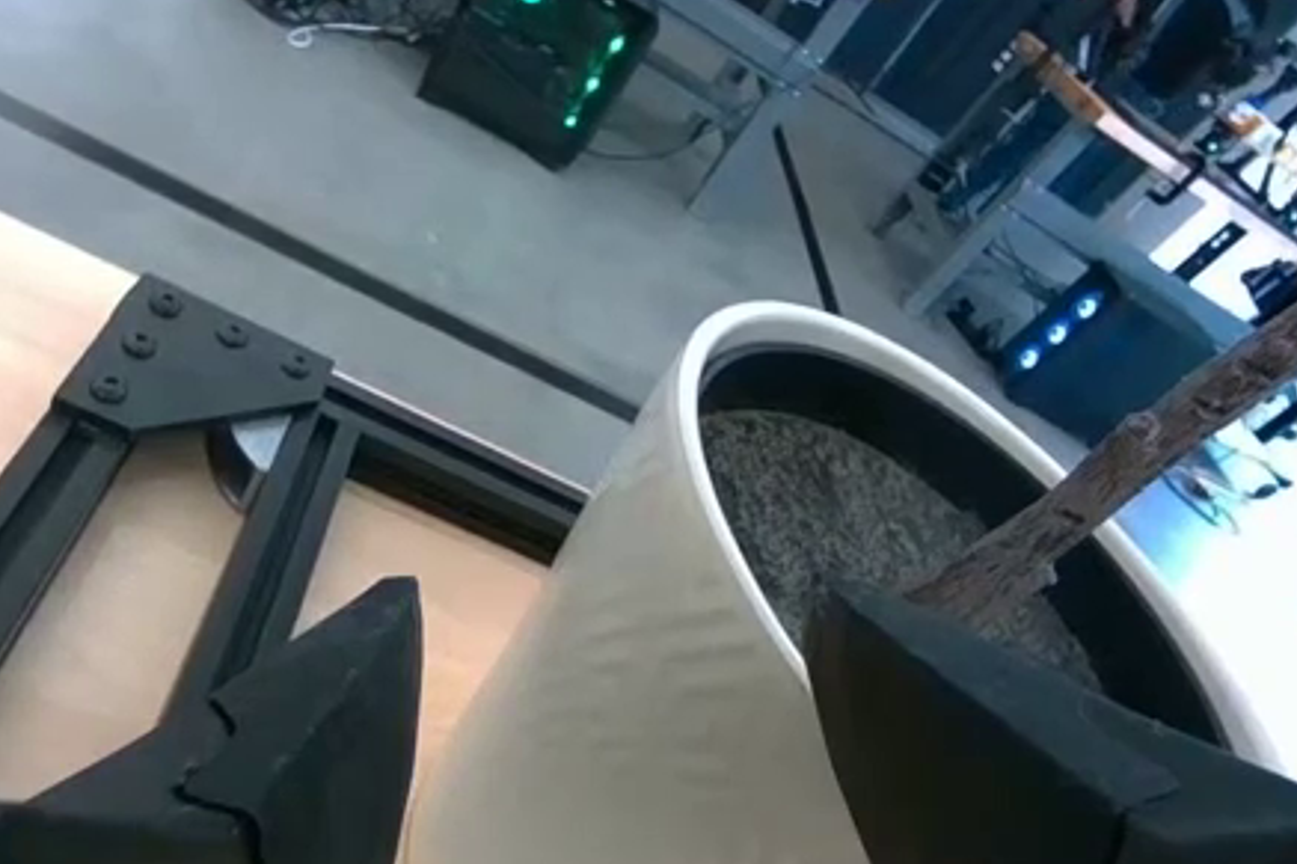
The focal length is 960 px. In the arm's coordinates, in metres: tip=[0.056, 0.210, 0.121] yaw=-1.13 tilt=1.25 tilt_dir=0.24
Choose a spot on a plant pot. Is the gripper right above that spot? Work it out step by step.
Plant pot: at (672, 696)
Spot straight below the gripper: below the picture
Error right in the picture ≈ 0.023 m
Error up in the picture ≈ 0.008 m
Picture right, in the arm's axes = (cos(yaw), sin(yaw)) = (cos(-1.13), sin(-1.13)) = (0.427, -0.904)
Picture up, in the arm's axes = (-sin(yaw), cos(yaw)) = (0.904, 0.427)
Move = error right × picture right + error up × picture up = 0.023 × (0.427, -0.904) + 0.008 × (0.904, 0.427) = (0.017, -0.017) m
New position = tip + move = (0.056, 0.210) + (0.017, -0.017) = (0.073, 0.193) m
Length of the move = √(0.017² + (-0.017)²) = 0.024 m
Lined up (within 0.02 m)? 0.024 ≥ 0.02, so no
